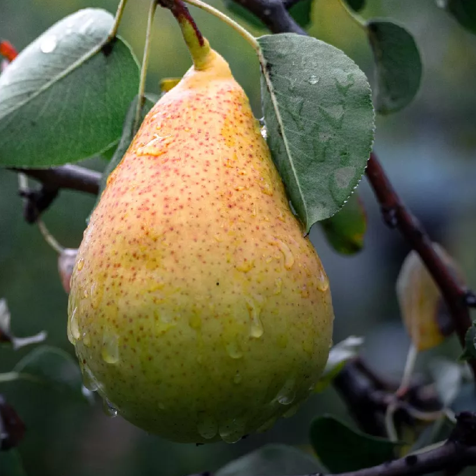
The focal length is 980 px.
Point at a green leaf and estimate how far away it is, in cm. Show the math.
Location: (315, 122)
Edge pixels: (301, 35), (331, 215)
Span in pixels = √((331 - 301)² + (215 - 35)²) = 182 px
Real span ≈ 4.6 cm
Depth = focal length × real span / span in pixels = 980 × 4.6 / 182 = 24.8 cm
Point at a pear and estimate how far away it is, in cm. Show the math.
Location: (198, 275)
Edge pixels: (201, 39), (204, 441)
Span in pixels = √((204 - 201)² + (441 - 39)²) = 402 px
Real span ≈ 9.9 cm
Depth = focal length × real span / span in pixels = 980 × 9.9 / 402 = 24.1 cm
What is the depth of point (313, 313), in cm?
24.6
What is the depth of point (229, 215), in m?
0.243
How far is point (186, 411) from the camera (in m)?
0.237
